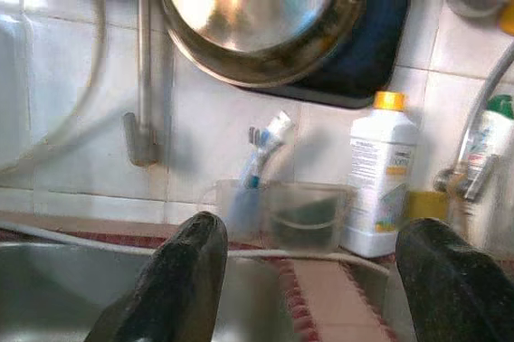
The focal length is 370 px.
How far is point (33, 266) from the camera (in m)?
0.469
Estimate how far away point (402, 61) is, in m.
0.558
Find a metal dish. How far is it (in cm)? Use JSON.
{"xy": [271, 52], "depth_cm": 45.6}
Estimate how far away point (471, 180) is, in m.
0.553
